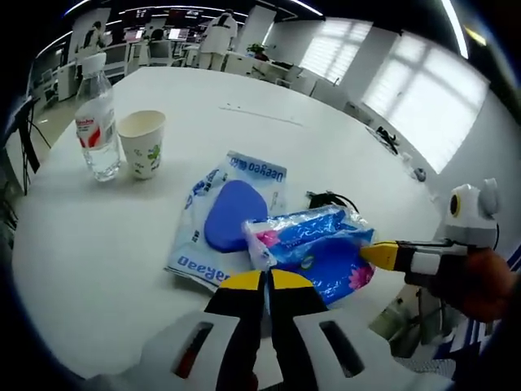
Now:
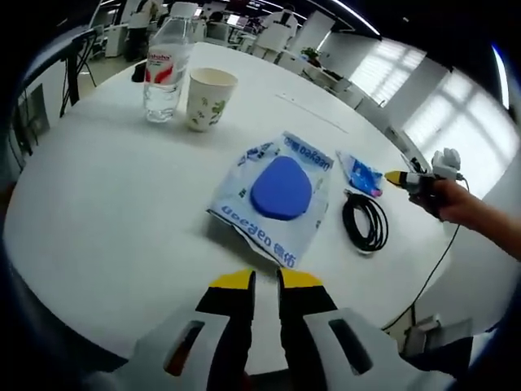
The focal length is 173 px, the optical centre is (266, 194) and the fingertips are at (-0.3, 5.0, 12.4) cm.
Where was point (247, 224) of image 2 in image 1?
[205, 269]
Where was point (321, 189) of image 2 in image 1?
[278, 203]
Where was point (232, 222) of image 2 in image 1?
[189, 273]
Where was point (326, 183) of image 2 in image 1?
[283, 195]
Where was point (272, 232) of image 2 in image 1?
[231, 268]
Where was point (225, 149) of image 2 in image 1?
[173, 191]
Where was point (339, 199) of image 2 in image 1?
[301, 204]
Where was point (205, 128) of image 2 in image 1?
[149, 175]
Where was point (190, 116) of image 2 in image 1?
[132, 167]
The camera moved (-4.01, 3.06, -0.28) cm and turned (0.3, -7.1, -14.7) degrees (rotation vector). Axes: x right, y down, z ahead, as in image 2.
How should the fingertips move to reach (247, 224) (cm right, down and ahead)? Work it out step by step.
Match in image 1: (205, 269)
Lens distortion: too large to triangulate
Depth by eye ≈ 15.7 cm
Right of the camera = (x − centre x) × depth ÷ focal length = (247 − 266) × 15.7 ÷ 173 = -1.7 cm
Down from the camera = (y − centre y) × depth ÷ focal length = (224 − 194) × 15.7 ÷ 173 = 2.7 cm
From the fingertips = (right, down, depth) − fingertips = (-1.7, 2.7, 15.7) − (-0.3, 5.0, 12.4) = (-1.4, -2.3, 3.3) cm
Between the fingers? no
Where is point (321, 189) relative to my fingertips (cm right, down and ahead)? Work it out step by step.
Match in image 1: (278, 203)
Lens distortion: too large to triangulate
Depth by eye ≈ 26.1 cm
Right of the camera ≈ 8.7 cm
Down from the camera ≈ -0.8 cm
From the fingertips = (right, down, depth) − fingertips = (8.7, -0.8, 26.1) − (-0.3, 5.0, 12.4) = (9.0, -5.8, 13.7) cm
Between the fingers? no
